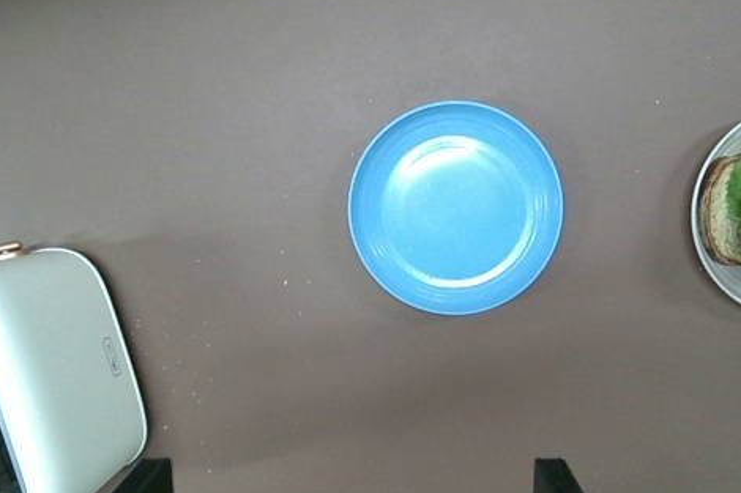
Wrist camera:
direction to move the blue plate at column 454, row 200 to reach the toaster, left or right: left
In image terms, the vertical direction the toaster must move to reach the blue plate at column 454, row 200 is up.
